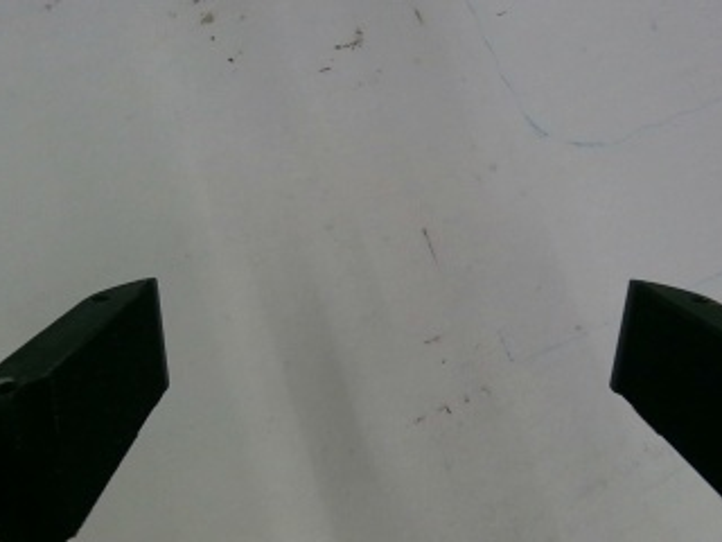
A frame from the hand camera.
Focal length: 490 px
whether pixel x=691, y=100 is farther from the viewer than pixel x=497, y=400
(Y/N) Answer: Y
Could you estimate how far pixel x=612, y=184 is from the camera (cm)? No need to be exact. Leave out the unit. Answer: 22
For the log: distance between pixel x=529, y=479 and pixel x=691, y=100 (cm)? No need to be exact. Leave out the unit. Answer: 19
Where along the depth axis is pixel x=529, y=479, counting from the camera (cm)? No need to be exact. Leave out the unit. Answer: 20
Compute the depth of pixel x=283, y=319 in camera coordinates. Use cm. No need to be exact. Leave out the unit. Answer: 20
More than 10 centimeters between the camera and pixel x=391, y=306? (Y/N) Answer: Y
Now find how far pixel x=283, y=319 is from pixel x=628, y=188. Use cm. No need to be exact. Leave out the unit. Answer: 16
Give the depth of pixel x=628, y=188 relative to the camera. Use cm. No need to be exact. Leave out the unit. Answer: 22
